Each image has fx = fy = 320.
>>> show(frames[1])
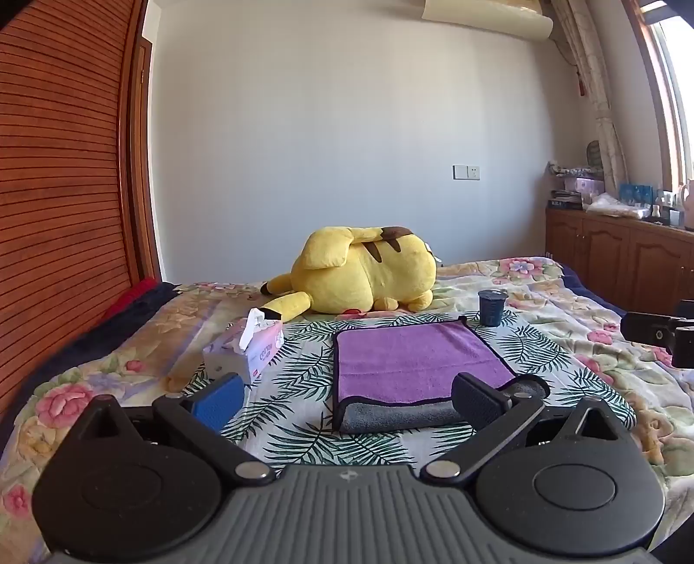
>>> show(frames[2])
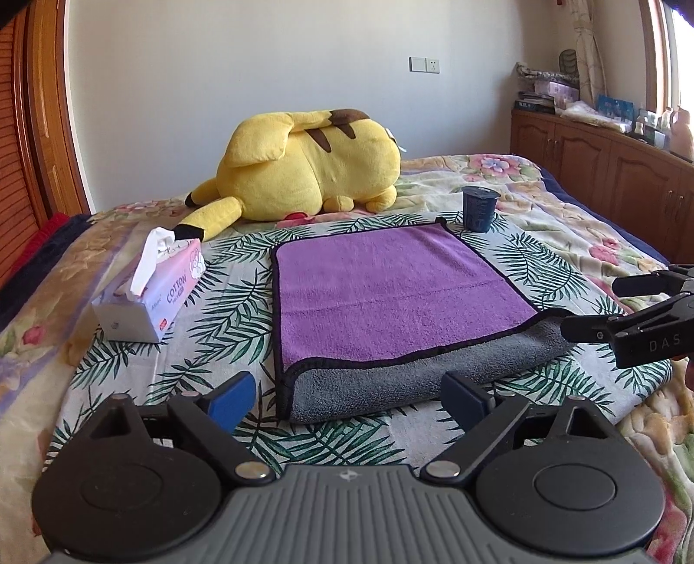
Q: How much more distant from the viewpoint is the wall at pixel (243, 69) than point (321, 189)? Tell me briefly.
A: Depth difference is 1.9 ft.
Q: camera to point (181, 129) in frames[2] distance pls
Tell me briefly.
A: About 4.2 ft from the camera.
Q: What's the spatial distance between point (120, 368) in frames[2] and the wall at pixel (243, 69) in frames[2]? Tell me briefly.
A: They're about 4.9 ft apart.
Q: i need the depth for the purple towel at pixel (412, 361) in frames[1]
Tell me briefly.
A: Approximately 1.7 ft.
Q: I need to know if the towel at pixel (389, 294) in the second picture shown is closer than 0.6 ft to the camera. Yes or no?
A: No.
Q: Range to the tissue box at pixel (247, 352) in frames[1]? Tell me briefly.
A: Depth: 1.5 ft.
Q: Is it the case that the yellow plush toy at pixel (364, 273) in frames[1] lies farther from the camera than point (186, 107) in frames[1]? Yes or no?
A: No.
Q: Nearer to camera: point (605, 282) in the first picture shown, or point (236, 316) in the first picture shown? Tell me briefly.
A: Point (236, 316) in the first picture shown is closest.
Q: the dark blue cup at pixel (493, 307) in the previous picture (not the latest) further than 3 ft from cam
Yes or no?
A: No.
